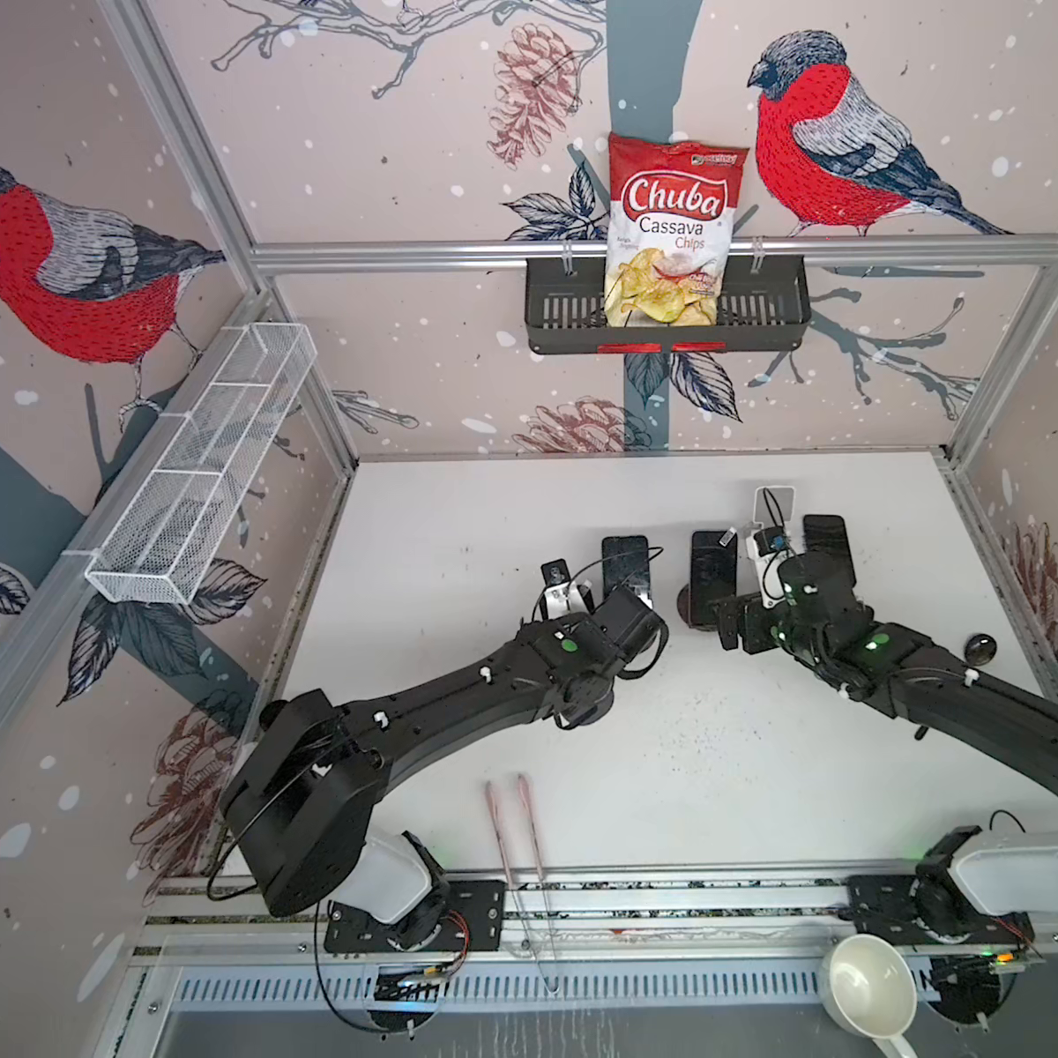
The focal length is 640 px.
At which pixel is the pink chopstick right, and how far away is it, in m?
(523, 782), 0.831 m
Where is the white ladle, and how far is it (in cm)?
(867, 980), 69.7 cm
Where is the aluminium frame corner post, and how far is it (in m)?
(319, 389), 1.144 m
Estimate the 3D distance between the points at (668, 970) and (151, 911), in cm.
61.2
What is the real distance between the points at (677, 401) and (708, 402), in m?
0.059
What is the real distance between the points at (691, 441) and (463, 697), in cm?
84.5
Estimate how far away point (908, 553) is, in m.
1.086
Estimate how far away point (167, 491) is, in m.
0.748
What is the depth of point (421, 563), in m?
1.082
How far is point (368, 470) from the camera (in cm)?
123.2
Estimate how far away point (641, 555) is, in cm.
93.8
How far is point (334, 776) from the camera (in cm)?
41.9
